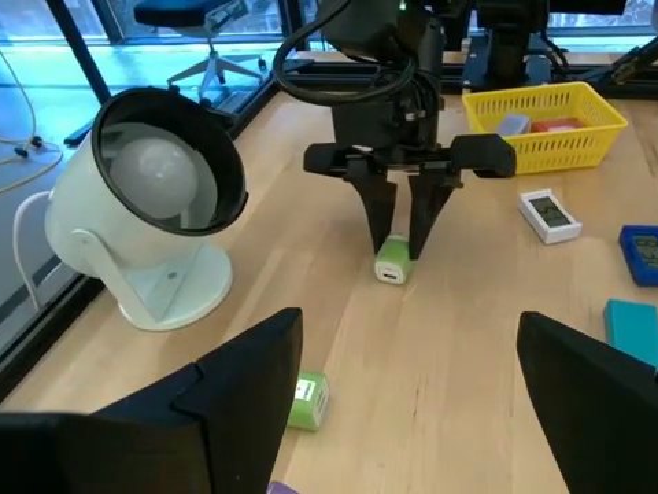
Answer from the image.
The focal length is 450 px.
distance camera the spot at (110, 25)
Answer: 371.6 centimeters
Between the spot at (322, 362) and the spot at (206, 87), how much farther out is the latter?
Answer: 267.9 centimeters
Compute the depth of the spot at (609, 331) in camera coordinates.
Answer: 31.5 centimeters
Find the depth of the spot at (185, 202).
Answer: 34.2 centimeters
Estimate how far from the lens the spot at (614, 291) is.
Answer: 35.0 centimeters
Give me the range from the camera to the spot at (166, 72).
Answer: 334.5 centimeters
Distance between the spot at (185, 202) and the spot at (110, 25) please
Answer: 413.8 centimeters
